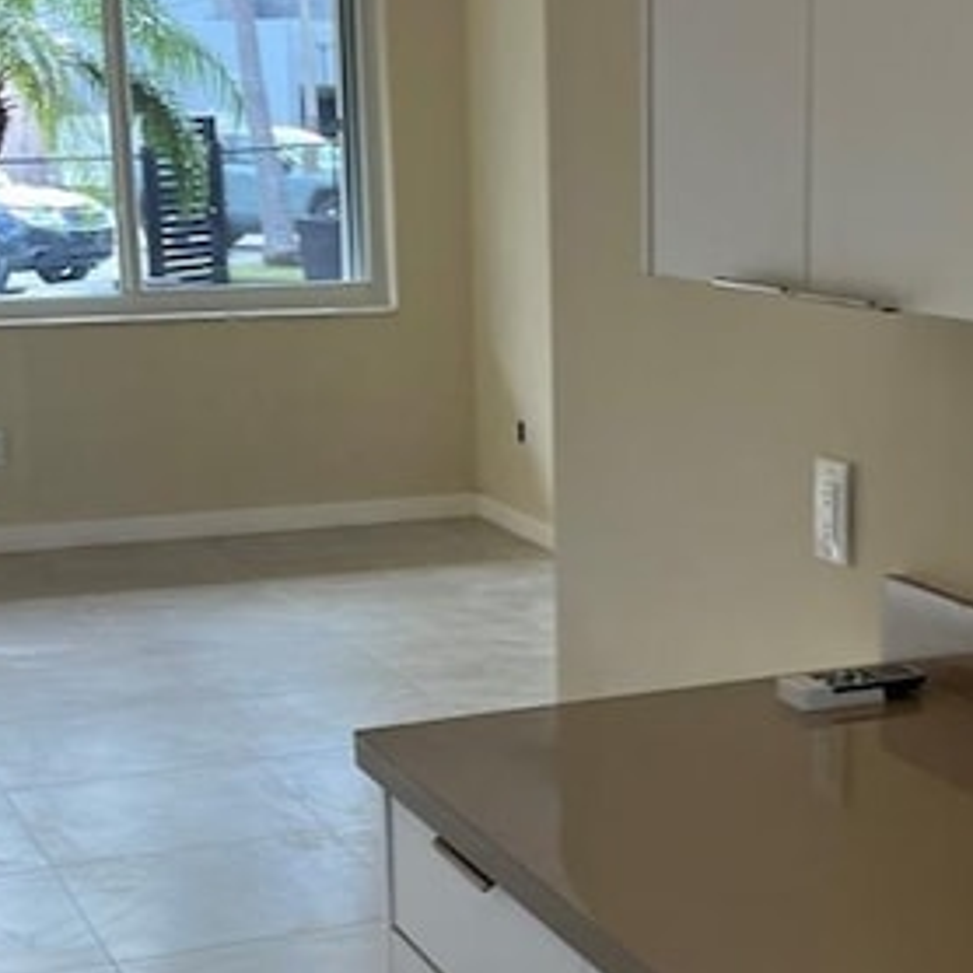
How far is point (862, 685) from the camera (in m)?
2.180
